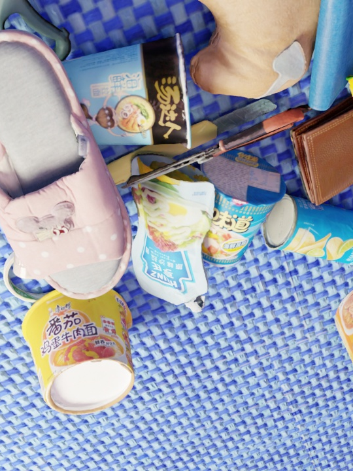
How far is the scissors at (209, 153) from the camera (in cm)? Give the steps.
Edge pixels: (124, 187), (309, 110)
Actual size across the view ≈ 20.1 cm
Size in pixels = sqrt((309 - 124)^2 + (187 - 110)^2) = 200 px
Focal length ≈ 600 px
Depth = focal length * actual size / size in pixels = 600 * 20.1 / 200 = 60.3 cm
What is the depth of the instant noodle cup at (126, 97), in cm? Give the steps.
Edge pixels: (63, 65), (184, 65)
Actual size across the view ≈ 11.7 cm
Size in pixels = 184 - 63 = 121 px
Depth = focal length * actual size / size in pixels = 600 * 11.7 / 121 = 58.0 cm
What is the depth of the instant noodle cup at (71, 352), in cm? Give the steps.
Edge pixels: (78, 299), (78, 414)
Actual size across the view ≈ 14.3 cm
Size in pixels = 414 - 299 = 115 px
Depth = focal length * actual size / size in pixels = 600 * 14.3 / 115 = 74.6 cm
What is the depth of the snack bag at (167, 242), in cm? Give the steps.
Edge pixels: (172, 158), (172, 303)
Actual size across the view ≈ 16.5 cm
Size in pixels = 303 - 158 = 145 px
Depth = focal length * actual size / size in pixels = 600 * 16.5 / 145 = 68.3 cm
